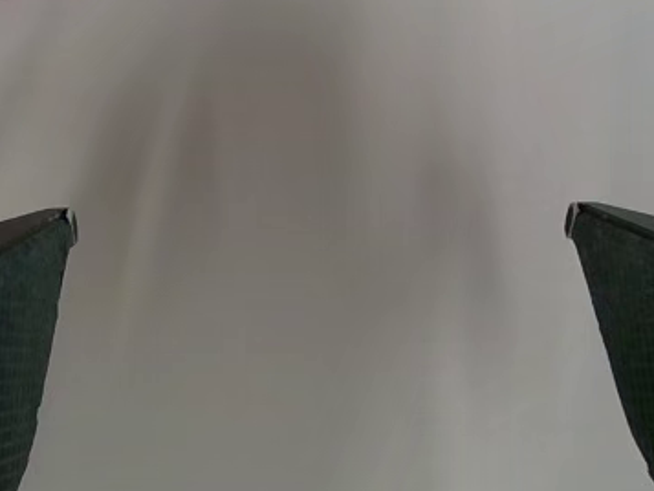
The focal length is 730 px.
Can you tell how far the point at (618, 295) is from the camera (meters)? Tell me briefly.
It's about 0.09 m away.
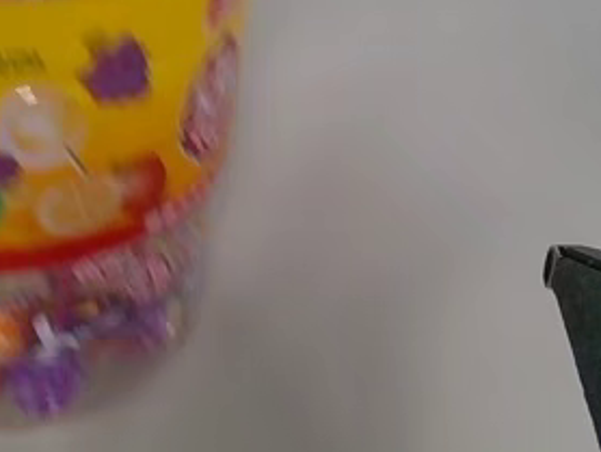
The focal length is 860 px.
Can you tell how far the point at (63, 158) is from the camera (meters)? Tell me briefly.
It's about 0.18 m away.
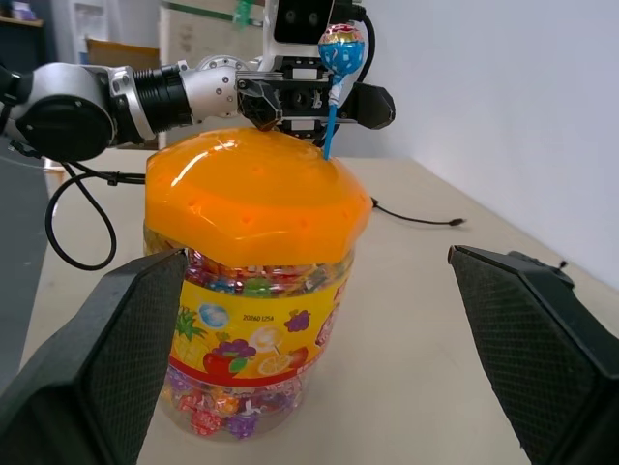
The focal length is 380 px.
Can you tell how far the point at (534, 417) is from the camera (meters)? Tell me briefly.
It's about 0.07 m away.
